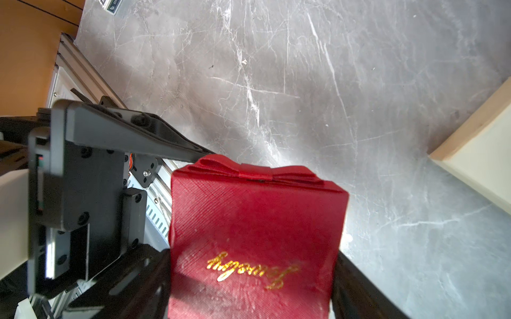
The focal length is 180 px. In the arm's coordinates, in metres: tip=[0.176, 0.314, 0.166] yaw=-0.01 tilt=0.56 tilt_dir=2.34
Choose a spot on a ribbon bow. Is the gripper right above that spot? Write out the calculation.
Ribbon bow: pixel (248, 171)
Where the gripper would land: (251, 257)
Offset right in the picture ~ 0.000 m
Offset up in the picture ~ 0.044 m
Picture right, in the arm's axes = (cos(yaw), sin(yaw)) = (cos(-0.01), sin(-0.01)) = (1.000, -0.010)
Picture up, in the arm's axes = (-sin(yaw), cos(yaw)) = (0.010, 1.000)
Move = offset right * picture right + offset up * picture up = 0.000 * (1.000, -0.010) + 0.044 * (0.010, 1.000) = (0.000, 0.044) m
Target = tip + move = (0.176, 0.314) + (0.000, 0.044) = (0.176, 0.358) m
Distance to move = sqrt(0.000**2 + 0.044**2) = 0.044 m
Lined up (within 0.02 m)? 0.044 >= 0.02, so no
